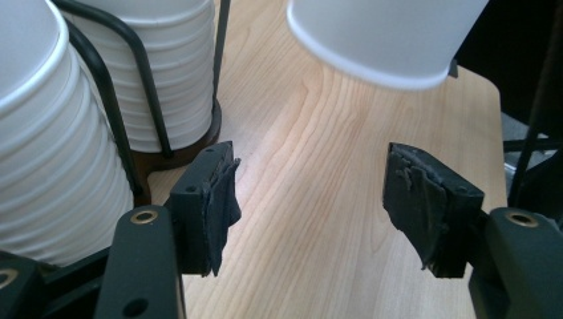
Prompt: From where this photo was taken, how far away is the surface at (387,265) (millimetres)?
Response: Maybe 235 millimetres.

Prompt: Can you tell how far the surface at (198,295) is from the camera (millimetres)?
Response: 192 millimetres.

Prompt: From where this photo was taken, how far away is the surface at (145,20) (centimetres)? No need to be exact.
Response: 15 centimetres, roughly.

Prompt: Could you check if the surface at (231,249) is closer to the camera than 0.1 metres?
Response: No.

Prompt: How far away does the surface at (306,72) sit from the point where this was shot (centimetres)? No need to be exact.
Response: Maybe 35 centimetres.

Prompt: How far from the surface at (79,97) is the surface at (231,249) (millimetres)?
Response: approx 141 millimetres

